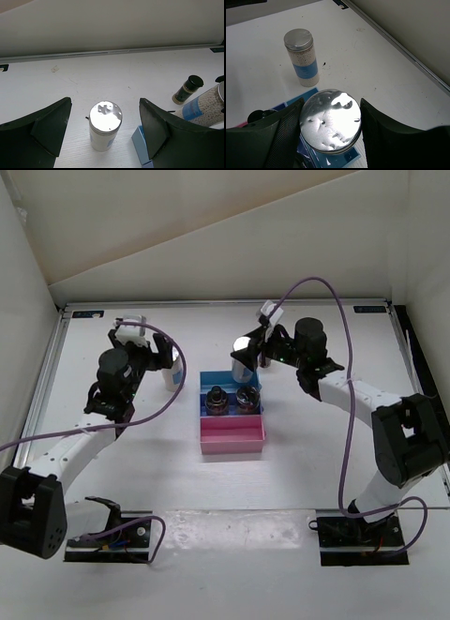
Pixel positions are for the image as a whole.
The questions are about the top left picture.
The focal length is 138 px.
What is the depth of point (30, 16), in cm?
43.9
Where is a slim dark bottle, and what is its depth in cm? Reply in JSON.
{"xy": [187, 90], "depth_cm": 39.0}
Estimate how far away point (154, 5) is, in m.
0.50
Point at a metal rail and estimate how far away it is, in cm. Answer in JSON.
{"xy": [105, 52], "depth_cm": 57.2}
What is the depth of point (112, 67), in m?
0.52
